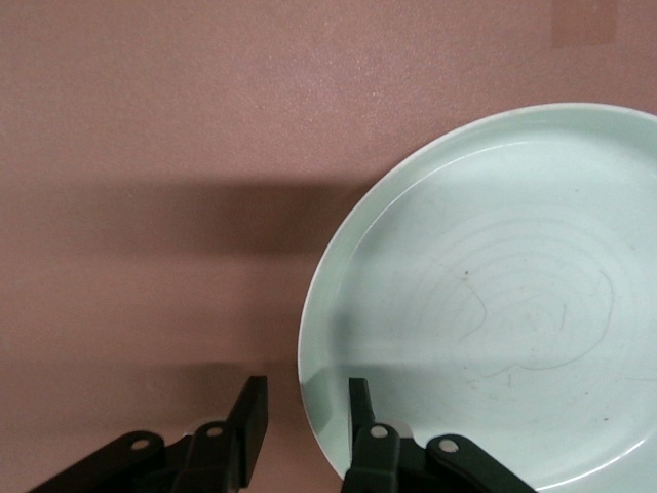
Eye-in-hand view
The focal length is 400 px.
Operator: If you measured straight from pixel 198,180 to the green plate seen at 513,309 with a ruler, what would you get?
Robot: 13.5 centimeters.
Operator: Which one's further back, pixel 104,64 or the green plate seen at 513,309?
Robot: The green plate seen at 513,309.
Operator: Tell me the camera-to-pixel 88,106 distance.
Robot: 14.0 centimeters.
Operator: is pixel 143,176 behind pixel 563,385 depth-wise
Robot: Nope.
